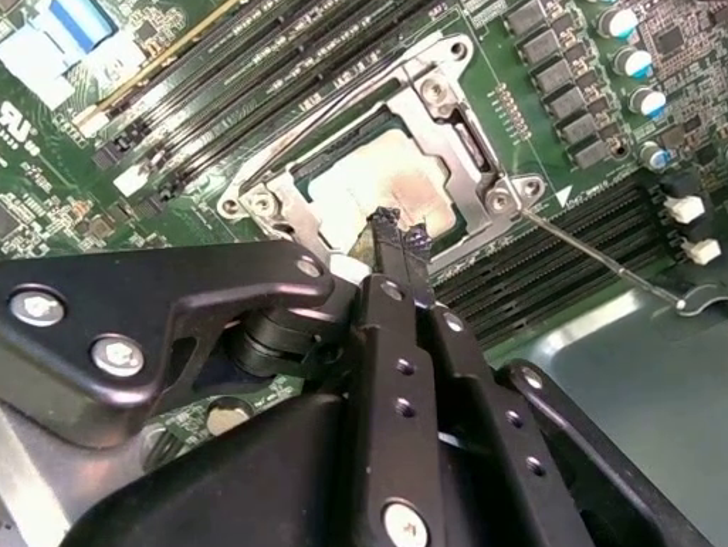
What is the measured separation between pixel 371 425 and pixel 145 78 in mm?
150

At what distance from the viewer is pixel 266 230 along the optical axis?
0.20m

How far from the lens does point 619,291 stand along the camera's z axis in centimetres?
23.0

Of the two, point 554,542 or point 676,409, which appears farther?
point 676,409

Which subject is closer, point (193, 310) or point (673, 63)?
point (193, 310)

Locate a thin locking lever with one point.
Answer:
(602, 257)

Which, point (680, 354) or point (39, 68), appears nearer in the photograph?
point (39, 68)

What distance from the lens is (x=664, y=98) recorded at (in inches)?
7.28

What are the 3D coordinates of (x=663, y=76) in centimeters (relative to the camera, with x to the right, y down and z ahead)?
(9.8, -6.5, 18.9)

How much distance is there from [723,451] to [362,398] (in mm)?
142

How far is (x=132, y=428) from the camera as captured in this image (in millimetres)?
69

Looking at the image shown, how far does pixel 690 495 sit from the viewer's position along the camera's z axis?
16.2 centimetres

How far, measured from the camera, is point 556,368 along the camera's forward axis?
8.95 inches

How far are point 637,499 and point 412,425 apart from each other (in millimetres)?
46

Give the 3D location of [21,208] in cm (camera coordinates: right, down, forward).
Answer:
(-12.5, -2.4, 20.0)

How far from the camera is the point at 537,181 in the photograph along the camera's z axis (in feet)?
0.67

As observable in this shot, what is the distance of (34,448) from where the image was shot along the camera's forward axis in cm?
6.4

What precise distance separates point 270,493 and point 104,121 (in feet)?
0.48

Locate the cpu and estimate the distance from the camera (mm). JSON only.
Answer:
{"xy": [368, 188], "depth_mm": 194}
